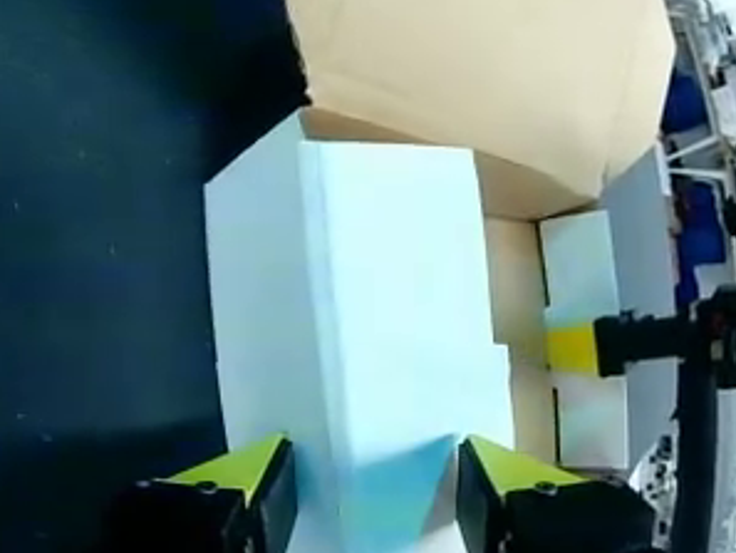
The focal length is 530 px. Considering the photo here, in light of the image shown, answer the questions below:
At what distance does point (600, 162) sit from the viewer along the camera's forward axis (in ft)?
0.725

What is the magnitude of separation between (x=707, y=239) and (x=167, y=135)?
174.90 inches

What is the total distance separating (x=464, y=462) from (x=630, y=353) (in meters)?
0.149

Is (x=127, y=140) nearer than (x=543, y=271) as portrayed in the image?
Yes

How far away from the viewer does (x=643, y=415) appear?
413 millimetres

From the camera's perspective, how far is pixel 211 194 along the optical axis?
12.5 centimetres

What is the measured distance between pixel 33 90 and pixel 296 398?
0.295ft

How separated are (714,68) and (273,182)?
4803mm

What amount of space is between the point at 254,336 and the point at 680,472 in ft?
4.288

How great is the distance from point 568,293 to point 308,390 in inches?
7.38

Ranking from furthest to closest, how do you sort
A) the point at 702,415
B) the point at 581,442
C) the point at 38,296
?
the point at 702,415, the point at 581,442, the point at 38,296

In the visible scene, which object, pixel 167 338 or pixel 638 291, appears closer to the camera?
pixel 167 338

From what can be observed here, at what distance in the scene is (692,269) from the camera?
369.0 cm

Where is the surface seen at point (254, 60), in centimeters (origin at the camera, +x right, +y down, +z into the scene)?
(-3.4, -6.3, 14.2)

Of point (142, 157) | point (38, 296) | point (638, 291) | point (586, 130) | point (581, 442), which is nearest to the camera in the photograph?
point (38, 296)

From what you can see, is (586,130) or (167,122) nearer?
(167,122)

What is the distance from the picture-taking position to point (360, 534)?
9.8 centimetres

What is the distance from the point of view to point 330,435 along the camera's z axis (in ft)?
0.323

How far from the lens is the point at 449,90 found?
139 mm

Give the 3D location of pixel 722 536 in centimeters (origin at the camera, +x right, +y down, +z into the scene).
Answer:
(109.0, 83.1, 120.5)

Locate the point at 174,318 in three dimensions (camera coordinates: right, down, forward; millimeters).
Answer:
(-46, 10, 118)

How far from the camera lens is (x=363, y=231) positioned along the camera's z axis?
0.338 feet

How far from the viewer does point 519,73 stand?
0.156 metres
